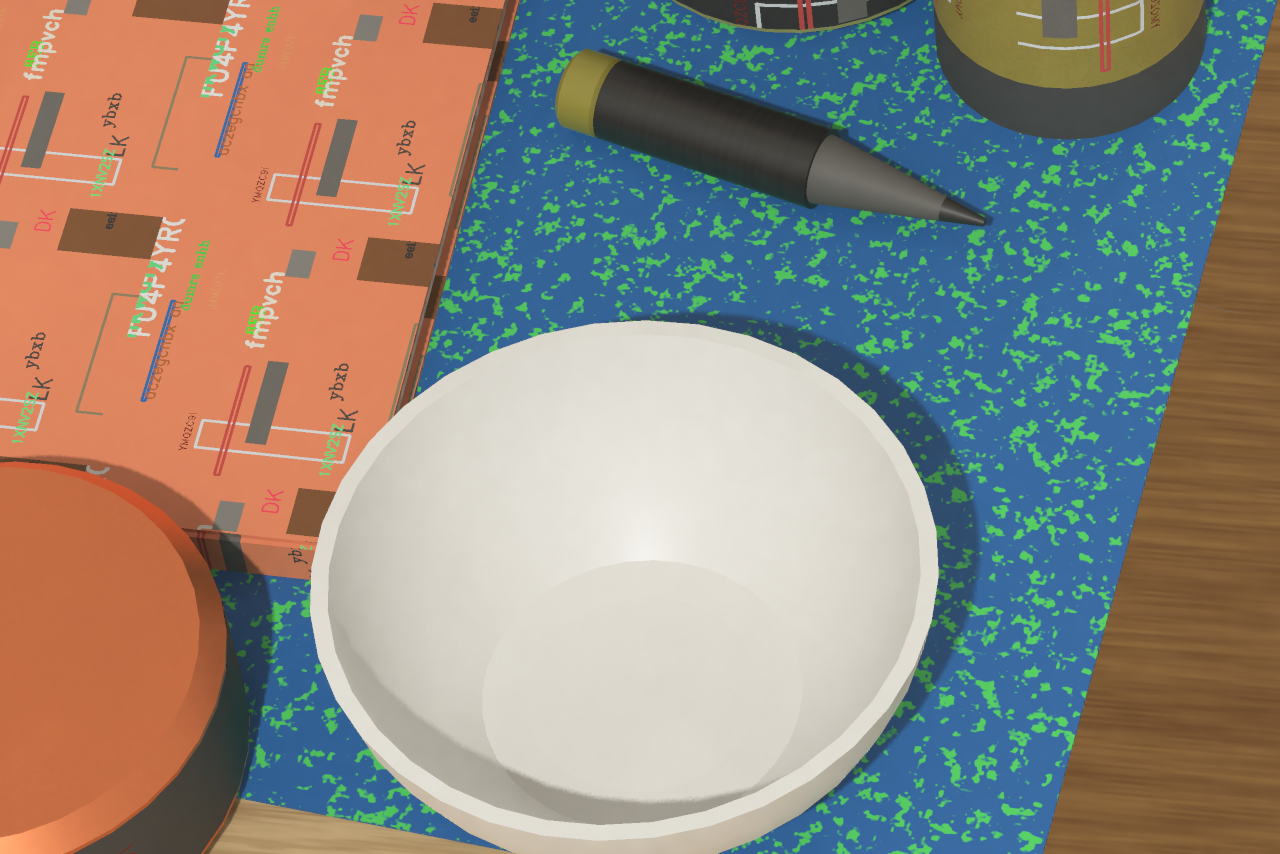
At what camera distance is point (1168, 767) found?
5.468 ft

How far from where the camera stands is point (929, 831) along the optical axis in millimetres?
901

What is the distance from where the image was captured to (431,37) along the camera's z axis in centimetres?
100.2

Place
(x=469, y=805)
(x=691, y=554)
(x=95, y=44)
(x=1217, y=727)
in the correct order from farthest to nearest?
1. (x=1217, y=727)
2. (x=95, y=44)
3. (x=691, y=554)
4. (x=469, y=805)

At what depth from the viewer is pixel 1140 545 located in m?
1.718

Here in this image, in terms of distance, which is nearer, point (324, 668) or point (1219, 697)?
point (324, 668)

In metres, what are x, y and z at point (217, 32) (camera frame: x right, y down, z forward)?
(-0.081, -0.075, 1.008)

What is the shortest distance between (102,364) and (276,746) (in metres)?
0.085

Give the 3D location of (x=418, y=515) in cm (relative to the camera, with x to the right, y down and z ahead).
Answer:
(-3.9, 1.5, 91.9)

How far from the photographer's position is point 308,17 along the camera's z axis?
1008mm

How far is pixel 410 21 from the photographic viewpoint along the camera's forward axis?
39.58 inches

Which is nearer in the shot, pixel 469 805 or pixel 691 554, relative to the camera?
pixel 469 805

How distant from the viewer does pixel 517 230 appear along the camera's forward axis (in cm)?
98.7

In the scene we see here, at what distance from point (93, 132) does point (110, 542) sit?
0.380ft

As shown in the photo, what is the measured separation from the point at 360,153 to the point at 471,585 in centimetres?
10.2

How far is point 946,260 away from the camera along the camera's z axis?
0.974m

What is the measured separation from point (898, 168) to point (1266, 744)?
713mm

